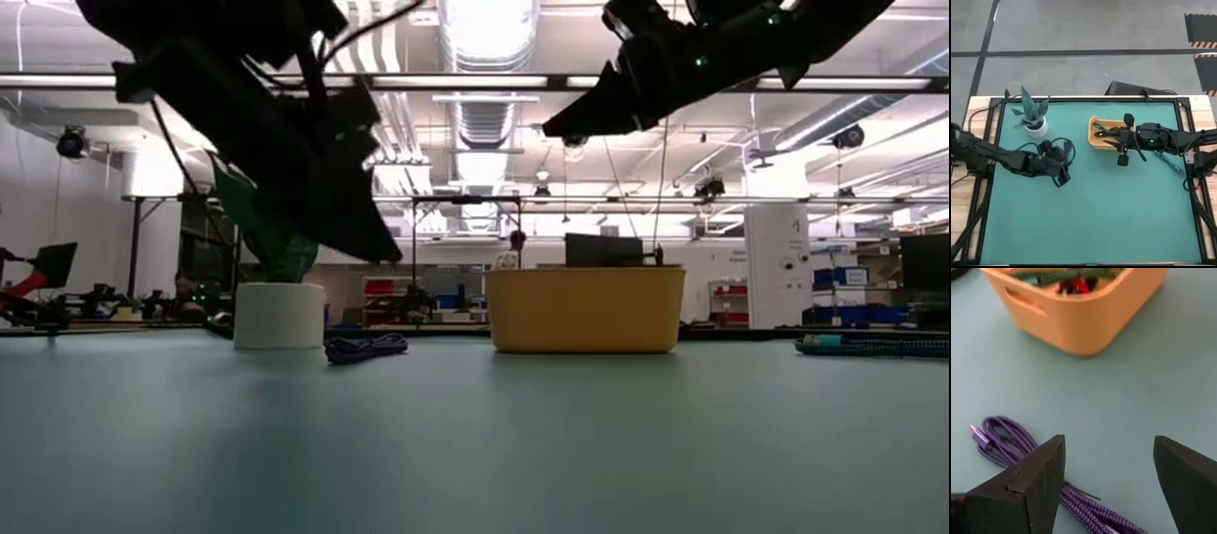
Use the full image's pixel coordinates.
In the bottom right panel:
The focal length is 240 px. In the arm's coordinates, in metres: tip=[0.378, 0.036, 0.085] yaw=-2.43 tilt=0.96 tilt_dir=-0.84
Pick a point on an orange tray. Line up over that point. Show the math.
Orange tray: at (1085, 314)
Going straight down, the gripper lands at: (1106, 492)
Offset right in the image ≈ -0.014 m
Offset up in the image ≈ 0.116 m
Image right, in the arm's axes = (cos(yaw), sin(yaw)) = (cos(-2.43), sin(-2.43)) = (-0.757, -0.653)
Image up, in the arm's axes = (-sin(yaw), cos(yaw)) = (0.653, -0.757)
Move = offset right * image right + offset up * image up = -0.014 * (-0.757, -0.653) + 0.116 * (0.653, -0.757) = (0.086, -0.079) m
New position = tip + move = (0.378, 0.036) + (0.086, -0.079) = (0.464, -0.043) m
Length of the move = sqrt(0.086^2 + (-0.079)^2) = 0.117 m
Lined up before the move (within 0.02 m)? 0.117 >= 0.02, so no
